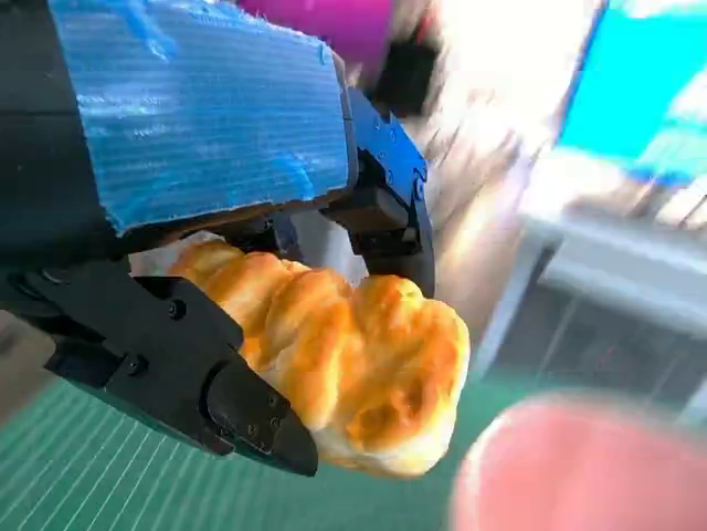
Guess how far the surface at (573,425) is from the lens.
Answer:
about 23.4cm
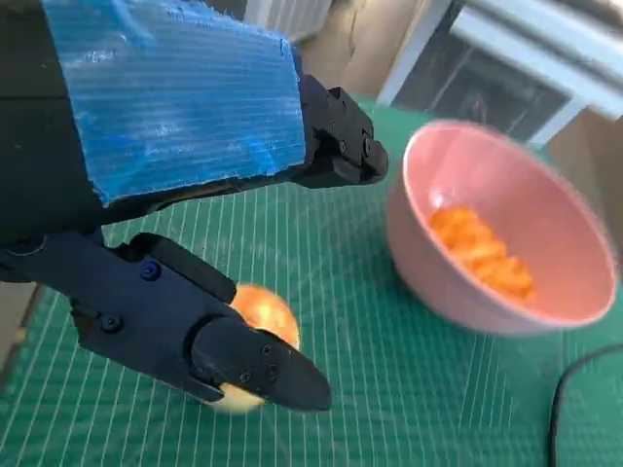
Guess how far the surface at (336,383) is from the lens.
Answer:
about 26.5cm
